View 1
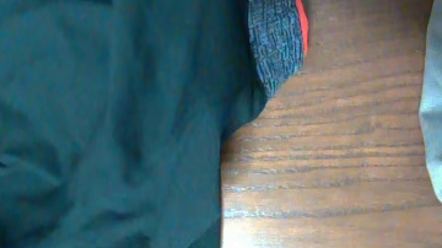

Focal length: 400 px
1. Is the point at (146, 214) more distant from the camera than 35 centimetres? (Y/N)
N
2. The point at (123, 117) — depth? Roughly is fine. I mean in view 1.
25 centimetres
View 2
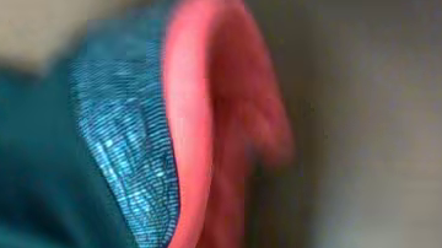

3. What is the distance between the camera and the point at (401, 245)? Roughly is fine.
17 centimetres
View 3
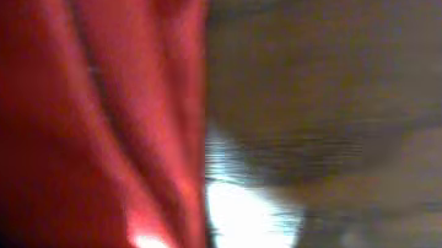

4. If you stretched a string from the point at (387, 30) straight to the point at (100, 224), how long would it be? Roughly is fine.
7 centimetres
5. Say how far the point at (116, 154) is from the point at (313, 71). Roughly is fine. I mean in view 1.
13 centimetres
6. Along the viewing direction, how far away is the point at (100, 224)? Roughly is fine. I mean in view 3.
8 centimetres
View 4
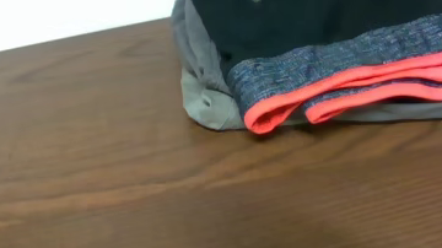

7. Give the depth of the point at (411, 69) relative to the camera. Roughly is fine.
30 centimetres
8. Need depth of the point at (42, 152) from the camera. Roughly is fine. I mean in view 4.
35 centimetres
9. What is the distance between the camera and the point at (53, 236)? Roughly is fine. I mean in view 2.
19 centimetres
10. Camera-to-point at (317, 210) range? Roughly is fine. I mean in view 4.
28 centimetres
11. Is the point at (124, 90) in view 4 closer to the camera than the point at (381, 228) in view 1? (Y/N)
N
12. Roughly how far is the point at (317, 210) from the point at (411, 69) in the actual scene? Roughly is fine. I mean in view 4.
12 centimetres
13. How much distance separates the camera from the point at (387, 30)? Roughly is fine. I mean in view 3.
8 centimetres
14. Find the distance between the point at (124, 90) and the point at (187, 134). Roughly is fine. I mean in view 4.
11 centimetres
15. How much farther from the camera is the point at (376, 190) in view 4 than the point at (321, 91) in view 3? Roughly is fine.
20 centimetres
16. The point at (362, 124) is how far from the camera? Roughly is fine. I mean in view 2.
17 centimetres
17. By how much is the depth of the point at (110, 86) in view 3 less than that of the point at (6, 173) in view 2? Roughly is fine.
12 centimetres
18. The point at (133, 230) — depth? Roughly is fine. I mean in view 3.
9 centimetres
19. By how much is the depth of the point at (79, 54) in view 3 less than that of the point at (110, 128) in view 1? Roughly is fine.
17 centimetres
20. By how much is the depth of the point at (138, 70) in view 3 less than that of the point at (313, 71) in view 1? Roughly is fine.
17 centimetres
